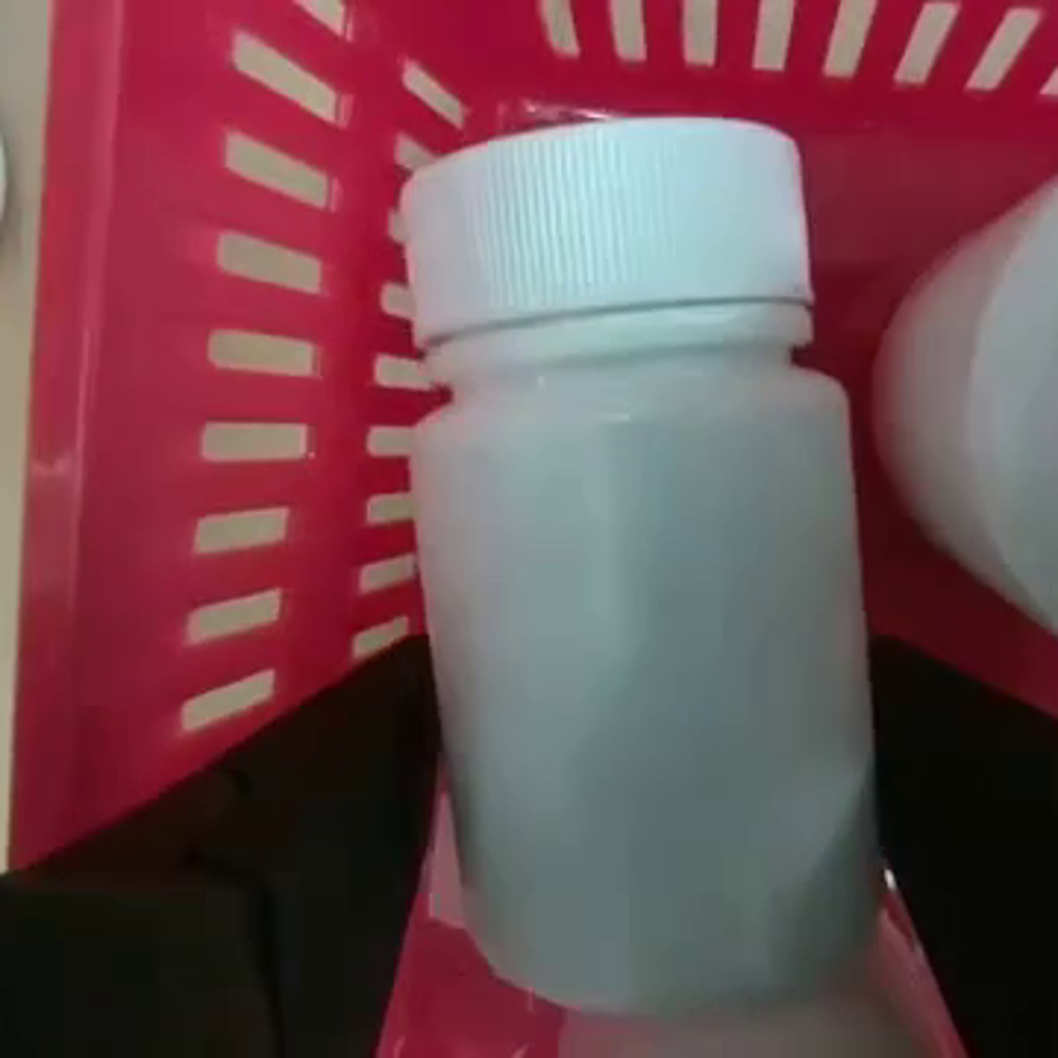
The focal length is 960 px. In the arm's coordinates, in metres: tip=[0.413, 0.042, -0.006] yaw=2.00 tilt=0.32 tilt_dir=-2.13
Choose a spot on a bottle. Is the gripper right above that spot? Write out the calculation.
Bottle: at (627, 556)
Spot straight below the gripper: (669, 682)
Offset right in the picture ≈ 0.000 m
Offset up in the picture ≈ 0.019 m
Picture right, in the arm's axes = (cos(yaw), sin(yaw)) = (cos(2.00), sin(2.00)) = (-0.416, 0.909)
Picture up, in the arm's axes = (-sin(yaw), cos(yaw)) = (-0.909, -0.416)
Move = offset right × picture right + offset up × picture up = 0.000 × (-0.416, 0.909) + 0.019 × (-0.909, -0.416) = (-0.017, -0.008) m
New position = tip + move = (0.413, 0.042) + (-0.017, -0.008) = (0.396, 0.034) m
Length of the move = √((-0.017)² + (-0.008)²) = 0.019 m
Lined up (within 0.02 m)? 0.019 < 0.02, so yes
